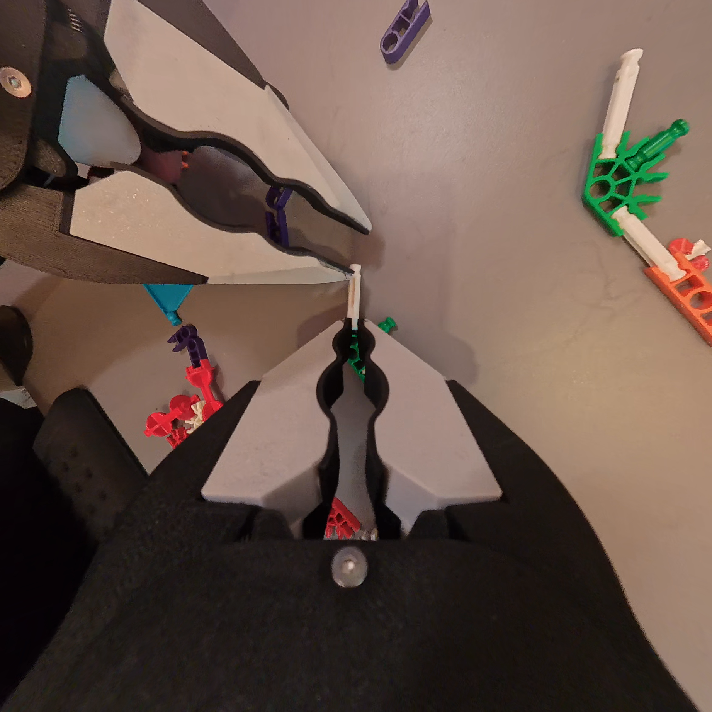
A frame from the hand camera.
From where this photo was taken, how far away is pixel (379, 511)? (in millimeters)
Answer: 179 mm
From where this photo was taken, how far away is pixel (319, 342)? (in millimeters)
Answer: 113 mm
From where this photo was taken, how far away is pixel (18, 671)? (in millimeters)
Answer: 204 mm
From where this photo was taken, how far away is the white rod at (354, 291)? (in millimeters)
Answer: 158 mm
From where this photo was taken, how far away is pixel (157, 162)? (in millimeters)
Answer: 132 mm
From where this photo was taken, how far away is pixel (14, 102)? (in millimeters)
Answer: 78 mm
